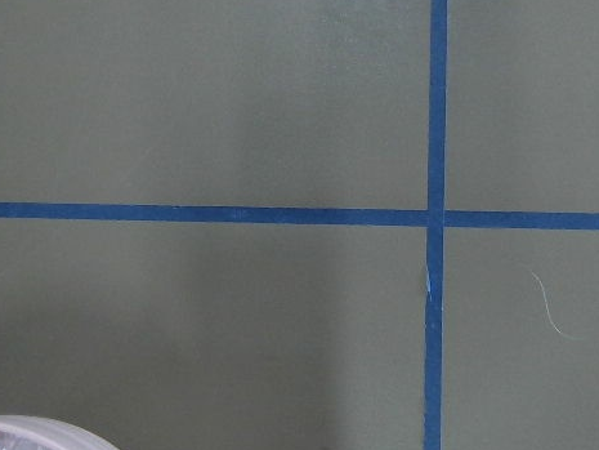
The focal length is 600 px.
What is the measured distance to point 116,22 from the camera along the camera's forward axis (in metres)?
0.39

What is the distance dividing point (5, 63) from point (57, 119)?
5.3cm

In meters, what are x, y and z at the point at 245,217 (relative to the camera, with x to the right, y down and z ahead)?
(-0.034, -0.005, 0.375)

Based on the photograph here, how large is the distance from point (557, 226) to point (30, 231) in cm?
33.1

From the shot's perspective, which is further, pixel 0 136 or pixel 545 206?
pixel 0 136

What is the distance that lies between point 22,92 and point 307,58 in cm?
19.0

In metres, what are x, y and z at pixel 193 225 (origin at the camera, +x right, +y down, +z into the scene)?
(-0.067, 0.000, 0.379)

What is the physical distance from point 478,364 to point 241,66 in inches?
9.24

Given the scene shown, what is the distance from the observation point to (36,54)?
396mm

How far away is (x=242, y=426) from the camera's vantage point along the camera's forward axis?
14.55 inches

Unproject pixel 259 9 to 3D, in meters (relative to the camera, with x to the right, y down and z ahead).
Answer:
(-0.026, -0.138, 0.378)

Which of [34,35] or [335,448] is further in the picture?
[34,35]

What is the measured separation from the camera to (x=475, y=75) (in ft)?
1.18

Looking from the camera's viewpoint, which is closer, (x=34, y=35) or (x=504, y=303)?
(x=504, y=303)

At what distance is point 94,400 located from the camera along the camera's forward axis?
0.38 metres

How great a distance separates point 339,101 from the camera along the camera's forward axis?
0.37 m

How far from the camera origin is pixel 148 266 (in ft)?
1.25

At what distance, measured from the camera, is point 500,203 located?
14.01 inches

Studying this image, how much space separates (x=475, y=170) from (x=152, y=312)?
21.9 centimetres

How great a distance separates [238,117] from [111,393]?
0.626 feet

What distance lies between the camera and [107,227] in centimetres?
38.6
